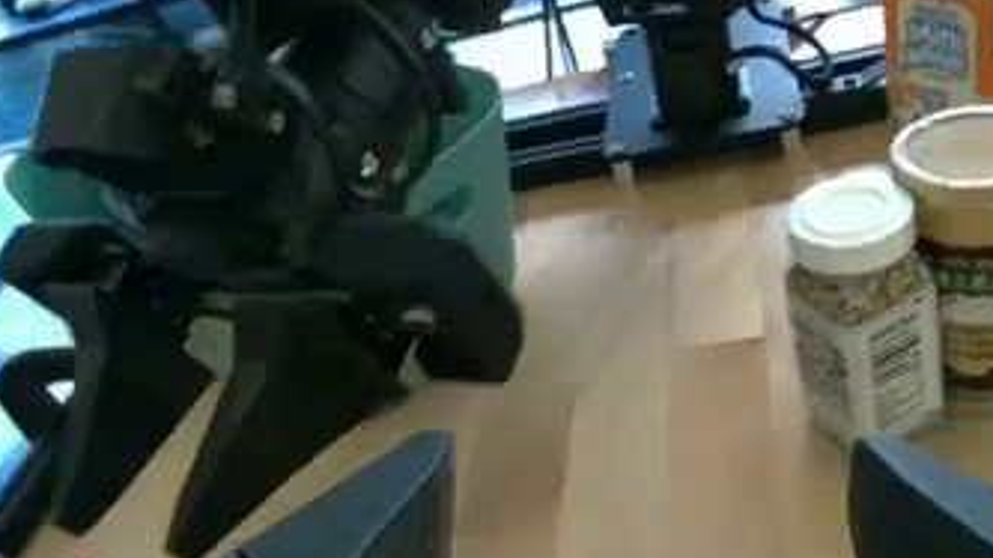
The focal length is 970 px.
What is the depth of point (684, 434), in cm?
43.3
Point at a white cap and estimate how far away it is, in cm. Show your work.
Pixel: (854, 213)
Edge pixels: (791, 232), (914, 212)
Apparent size = √((914 − 791)² + (232 − 212)²) = 125 px
True size ≈ 4.3 cm
Depth = focal length × true size / apparent size = 970 × 4.3 / 125 = 33.4 cm
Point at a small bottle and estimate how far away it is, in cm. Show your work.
Pixel: (860, 284)
Edge pixels: (793, 315), (934, 294)
Apparent size = √((934 − 793)² + (315 − 294)²) = 143 px
True size ≈ 5.1 cm
Depth = focal length × true size / apparent size = 970 × 5.1 / 143 = 34.6 cm
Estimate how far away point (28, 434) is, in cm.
58.4
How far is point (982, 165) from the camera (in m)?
0.349
